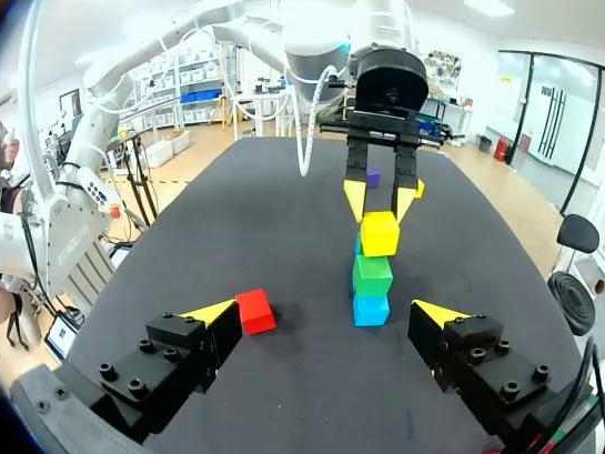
**First claim: the purple cube at 374,180 is not nearer the camera than the yellow cube at 379,224. Second claim: the yellow cube at 379,224 is not nearer the camera than the purple cube at 374,180. Which is accurate, the second claim or the first claim?**
the first claim

**Sweeping your gaze from the left side of the picture, which of the blue cube at 372,310 or the red cube at 255,312 would you notice later?**
the blue cube

**Is pulling the purple cube at 374,180 to the right in the photo a way to move it away from the red cube at 255,312?**
yes

**Cropping away the upper part of the picture bit by bit, which of the yellow cube at 379,224 or the blue cube at 372,310 is the last to remain?**
the blue cube

